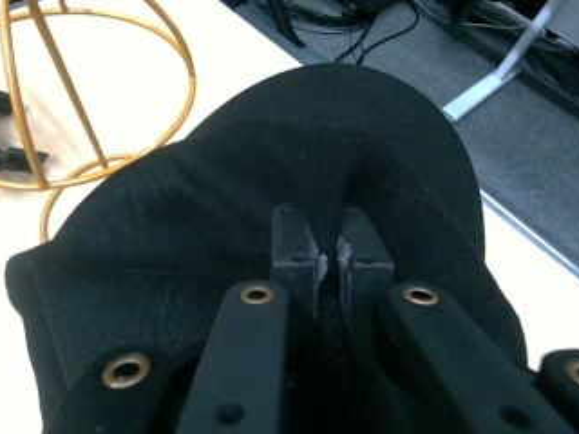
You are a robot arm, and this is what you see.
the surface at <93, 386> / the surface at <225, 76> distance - 508 millimetres.
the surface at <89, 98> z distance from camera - 463 millimetres.
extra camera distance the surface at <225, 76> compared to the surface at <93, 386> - 459 millimetres.
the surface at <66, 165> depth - 414 millimetres.
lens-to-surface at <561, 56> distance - 1671 millimetres.
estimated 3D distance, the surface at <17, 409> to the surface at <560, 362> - 372 millimetres.
